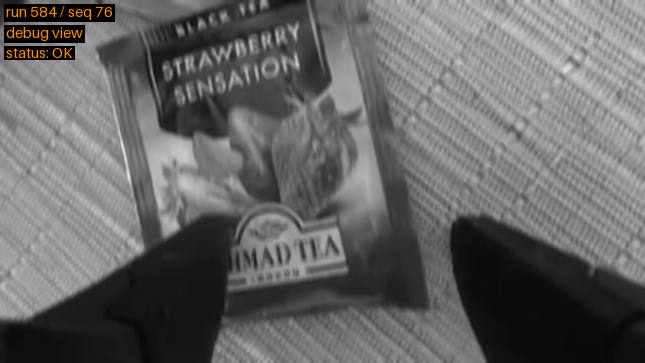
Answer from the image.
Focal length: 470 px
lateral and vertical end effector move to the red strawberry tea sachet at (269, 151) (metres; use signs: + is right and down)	(-0.017, -0.016)
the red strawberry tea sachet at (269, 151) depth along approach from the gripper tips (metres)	0.006
